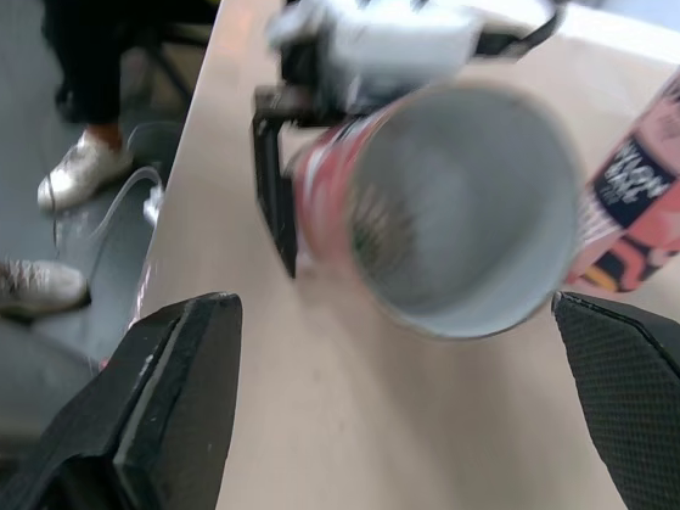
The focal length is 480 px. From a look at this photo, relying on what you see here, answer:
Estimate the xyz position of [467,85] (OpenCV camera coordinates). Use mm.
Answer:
(35, -46, 127)

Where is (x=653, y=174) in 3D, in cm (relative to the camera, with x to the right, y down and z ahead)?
(16.2, -4.2, 23.7)

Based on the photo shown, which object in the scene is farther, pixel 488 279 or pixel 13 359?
pixel 13 359

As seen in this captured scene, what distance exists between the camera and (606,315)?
0.081m

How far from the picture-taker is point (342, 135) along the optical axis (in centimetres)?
15.4

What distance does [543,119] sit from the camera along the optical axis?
130mm

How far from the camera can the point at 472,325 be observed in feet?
0.455

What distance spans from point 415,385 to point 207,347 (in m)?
0.176

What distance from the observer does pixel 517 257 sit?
0.153 m

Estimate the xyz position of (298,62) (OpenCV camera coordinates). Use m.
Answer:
(-0.018, -0.082, 0.202)

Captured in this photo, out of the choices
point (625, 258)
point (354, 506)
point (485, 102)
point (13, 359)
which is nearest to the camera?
point (485, 102)

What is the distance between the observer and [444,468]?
0.682 feet

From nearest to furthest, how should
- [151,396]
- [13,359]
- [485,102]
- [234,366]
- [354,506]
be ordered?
1. [151,396]
2. [234,366]
3. [485,102]
4. [354,506]
5. [13,359]

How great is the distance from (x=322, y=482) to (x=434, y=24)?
0.180 m

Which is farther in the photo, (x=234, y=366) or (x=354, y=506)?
(x=354, y=506)

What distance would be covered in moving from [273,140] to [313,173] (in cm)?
5.1

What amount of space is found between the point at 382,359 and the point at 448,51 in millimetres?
147

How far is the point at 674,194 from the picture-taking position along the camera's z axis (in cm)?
23.5

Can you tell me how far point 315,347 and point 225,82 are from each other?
233 millimetres

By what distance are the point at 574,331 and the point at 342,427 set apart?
0.144m

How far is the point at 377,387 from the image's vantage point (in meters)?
0.229

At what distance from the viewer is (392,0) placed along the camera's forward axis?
6.45 inches

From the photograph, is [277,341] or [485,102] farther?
[277,341]
